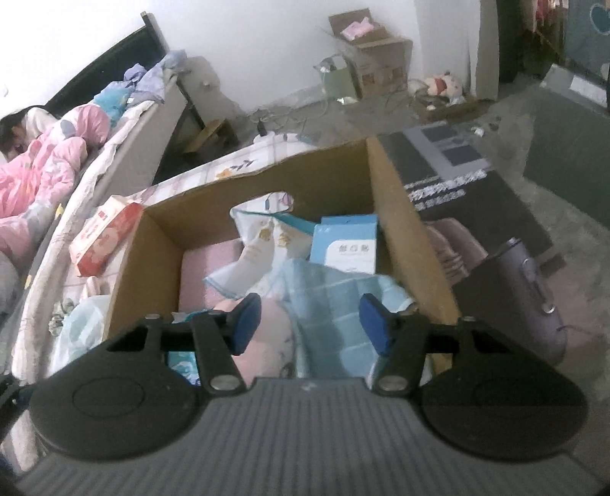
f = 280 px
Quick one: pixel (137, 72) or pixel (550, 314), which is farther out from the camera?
pixel (137, 72)
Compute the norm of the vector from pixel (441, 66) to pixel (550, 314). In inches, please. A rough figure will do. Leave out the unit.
50
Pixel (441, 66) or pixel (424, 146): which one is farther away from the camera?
pixel (441, 66)
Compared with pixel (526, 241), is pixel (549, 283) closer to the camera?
yes
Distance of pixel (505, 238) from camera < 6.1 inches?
no
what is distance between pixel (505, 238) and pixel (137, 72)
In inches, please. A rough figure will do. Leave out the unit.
79
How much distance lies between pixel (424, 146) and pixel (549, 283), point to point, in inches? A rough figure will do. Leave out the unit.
14
